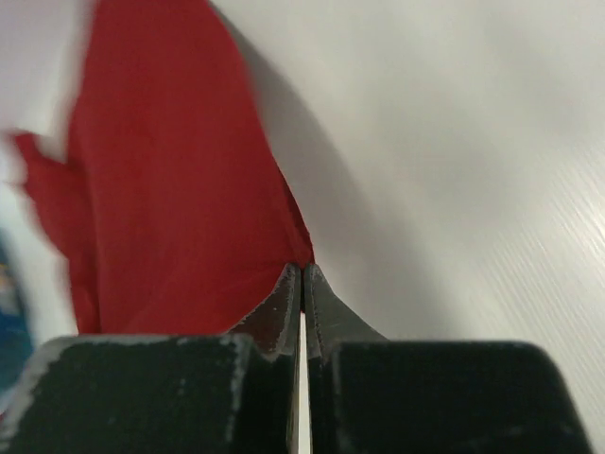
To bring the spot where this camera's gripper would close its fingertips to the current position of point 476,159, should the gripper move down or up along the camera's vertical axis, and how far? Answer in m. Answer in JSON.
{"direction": "up", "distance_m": 0.066}

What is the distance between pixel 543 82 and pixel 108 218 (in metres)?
0.439

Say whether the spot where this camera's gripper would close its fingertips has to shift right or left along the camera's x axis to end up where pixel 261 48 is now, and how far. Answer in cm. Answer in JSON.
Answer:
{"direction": "left", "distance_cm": 4.2}

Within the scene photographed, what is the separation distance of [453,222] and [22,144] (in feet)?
2.156

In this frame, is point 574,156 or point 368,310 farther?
point 368,310

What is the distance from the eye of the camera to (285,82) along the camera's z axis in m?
0.335

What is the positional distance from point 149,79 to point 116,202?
0.463ft

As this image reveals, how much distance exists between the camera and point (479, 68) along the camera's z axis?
252mm

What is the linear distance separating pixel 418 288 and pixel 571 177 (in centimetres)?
12.6

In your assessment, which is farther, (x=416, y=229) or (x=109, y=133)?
(x=109, y=133)

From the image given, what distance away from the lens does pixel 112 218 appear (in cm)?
42.6

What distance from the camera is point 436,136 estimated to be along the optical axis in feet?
0.886

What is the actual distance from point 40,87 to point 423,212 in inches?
23.45

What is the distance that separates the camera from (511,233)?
250mm

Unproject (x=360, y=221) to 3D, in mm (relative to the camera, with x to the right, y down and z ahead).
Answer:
(45, -6, 308)

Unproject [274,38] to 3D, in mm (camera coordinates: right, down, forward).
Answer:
(-30, -176, 338)

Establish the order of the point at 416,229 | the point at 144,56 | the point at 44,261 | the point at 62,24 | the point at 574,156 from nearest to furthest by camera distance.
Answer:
the point at 574,156 → the point at 416,229 → the point at 144,56 → the point at 62,24 → the point at 44,261

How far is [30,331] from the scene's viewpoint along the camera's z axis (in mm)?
651

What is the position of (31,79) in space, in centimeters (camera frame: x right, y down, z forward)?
(-40.1, -21.8, 53.3)

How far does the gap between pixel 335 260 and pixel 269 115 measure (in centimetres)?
14.8

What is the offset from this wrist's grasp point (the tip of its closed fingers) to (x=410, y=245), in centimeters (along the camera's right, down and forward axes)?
(8.2, -0.5, 13.8)

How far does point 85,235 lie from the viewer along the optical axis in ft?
1.654

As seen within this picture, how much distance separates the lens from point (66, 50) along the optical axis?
518mm

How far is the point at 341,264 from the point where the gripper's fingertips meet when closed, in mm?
175

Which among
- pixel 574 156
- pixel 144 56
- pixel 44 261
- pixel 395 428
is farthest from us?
pixel 44 261

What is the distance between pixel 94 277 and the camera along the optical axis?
1.642 ft

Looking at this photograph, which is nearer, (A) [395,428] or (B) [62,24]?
(A) [395,428]
